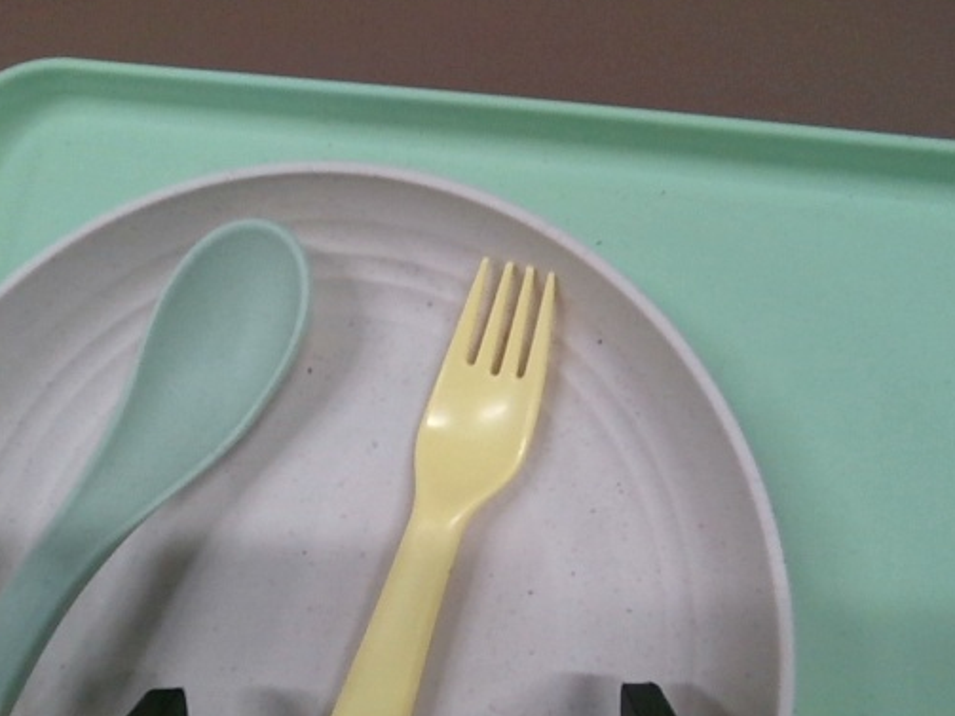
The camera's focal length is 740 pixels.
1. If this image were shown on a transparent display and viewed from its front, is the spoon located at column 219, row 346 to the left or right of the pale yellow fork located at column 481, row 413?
left
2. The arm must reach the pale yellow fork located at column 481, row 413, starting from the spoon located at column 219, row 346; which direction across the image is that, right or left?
right
